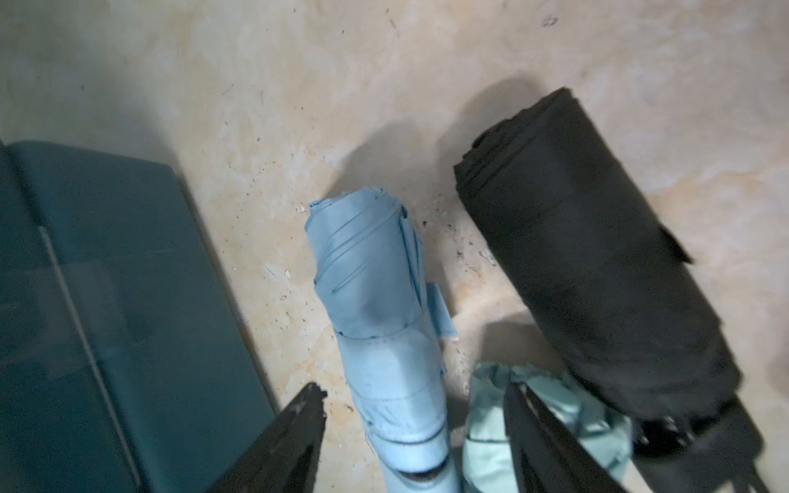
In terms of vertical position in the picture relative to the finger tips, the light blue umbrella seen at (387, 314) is further up.
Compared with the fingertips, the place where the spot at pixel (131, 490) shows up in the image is lower.
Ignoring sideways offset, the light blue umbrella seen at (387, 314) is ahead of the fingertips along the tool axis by 3 centimeters.
